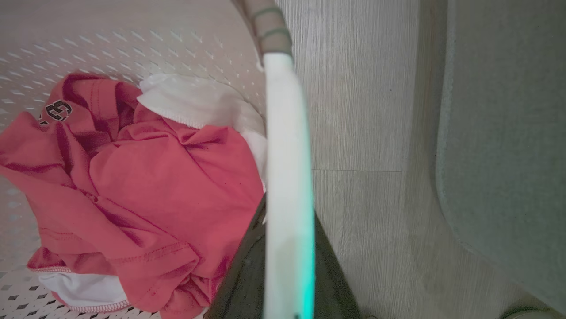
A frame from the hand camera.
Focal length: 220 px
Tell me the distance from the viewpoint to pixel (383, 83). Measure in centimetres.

31.9 cm

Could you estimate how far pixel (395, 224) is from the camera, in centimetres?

32.9 cm

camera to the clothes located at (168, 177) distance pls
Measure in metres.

0.157 m

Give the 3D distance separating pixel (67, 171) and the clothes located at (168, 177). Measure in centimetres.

8.6 cm

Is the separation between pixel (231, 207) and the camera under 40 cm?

yes

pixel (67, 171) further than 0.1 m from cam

yes

